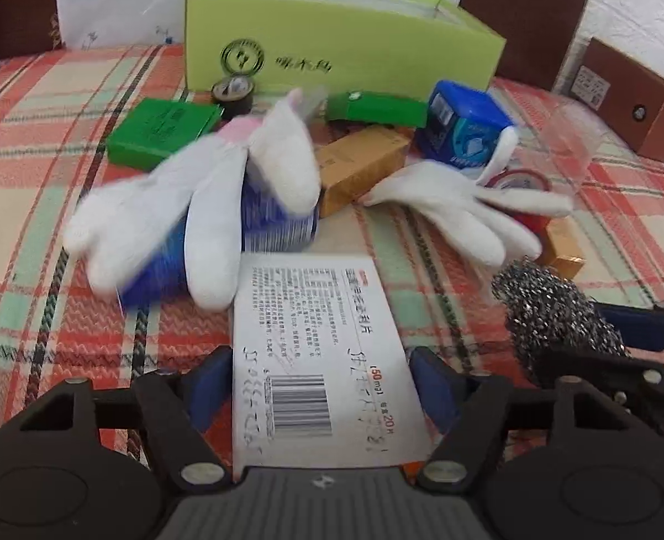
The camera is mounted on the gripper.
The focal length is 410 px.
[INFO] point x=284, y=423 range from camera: 12.2 centimeters.
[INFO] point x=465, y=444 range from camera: 6.9 centimeters.
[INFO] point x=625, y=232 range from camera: 31.8 centimeters.
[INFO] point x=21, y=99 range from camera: 27.3 centimeters.
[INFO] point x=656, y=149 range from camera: 44.6 centimeters.
